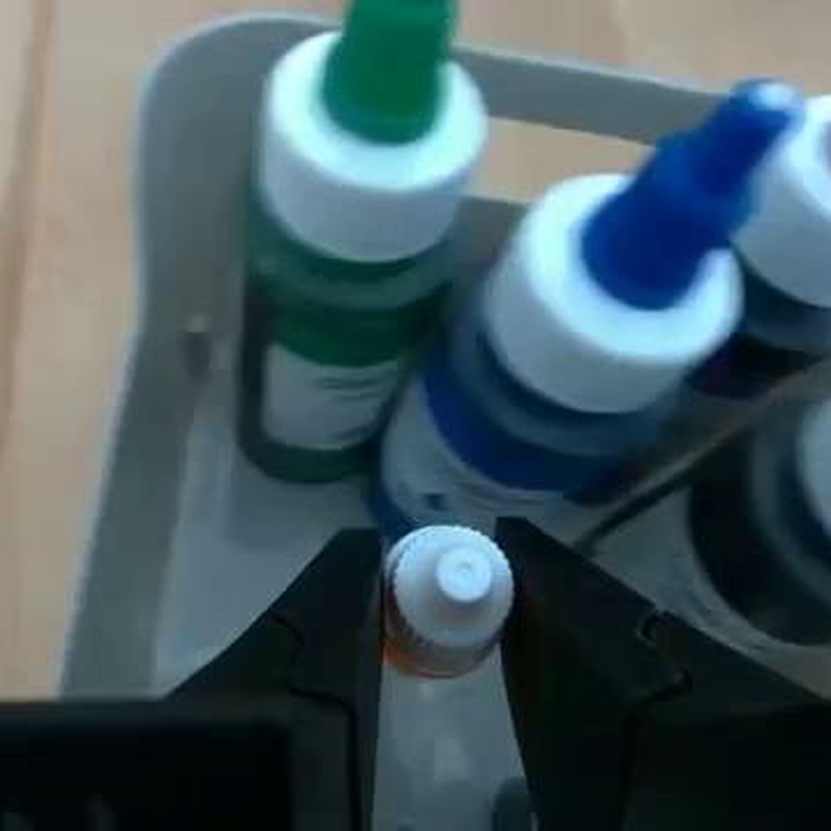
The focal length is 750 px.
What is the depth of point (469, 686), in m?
0.159
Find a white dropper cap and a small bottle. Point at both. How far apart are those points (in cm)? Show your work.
White dropper cap: pixel (448, 575), depth ≈ 8.6 cm
Small bottle: pixel (372, 123), depth ≈ 8.7 cm
Offset in the image plane ≈ 5.3 cm
Depth offset = 8.7 - 8.6 = 0.1 cm
Straight-line distance = √(offset in the image plane² + depth offset²) = √(5.3² + 0.1²) = 5.3 cm
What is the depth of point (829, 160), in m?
0.098
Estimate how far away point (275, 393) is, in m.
0.133
